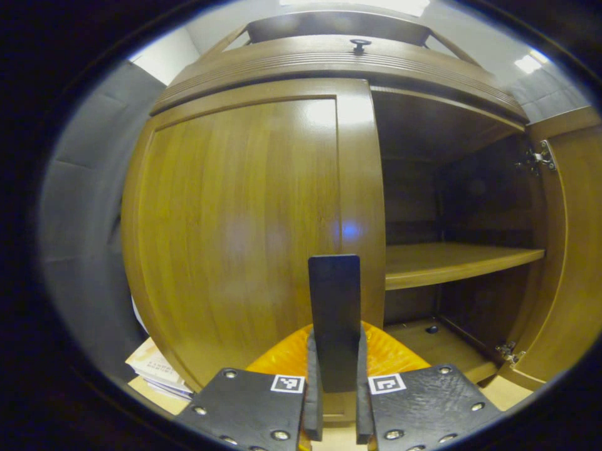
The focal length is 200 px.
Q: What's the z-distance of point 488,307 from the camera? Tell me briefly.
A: Point 488,307 lies at roughly 25.5 cm from the camera.
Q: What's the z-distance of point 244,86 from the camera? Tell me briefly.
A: Point 244,86 lies at roughly 16.9 cm from the camera.
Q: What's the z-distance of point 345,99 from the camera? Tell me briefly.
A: Point 345,99 lies at roughly 15.4 cm from the camera.
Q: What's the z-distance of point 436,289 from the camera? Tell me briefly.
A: Point 436,289 lies at roughly 50.0 cm from the camera.
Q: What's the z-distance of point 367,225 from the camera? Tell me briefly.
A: Point 367,225 lies at roughly 14.4 cm from the camera.
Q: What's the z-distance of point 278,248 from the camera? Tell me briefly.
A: Point 278,248 lies at roughly 15.5 cm from the camera.
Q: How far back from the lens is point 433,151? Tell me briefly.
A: Relative to the camera, point 433,151 sits at a depth of 36.4 cm.
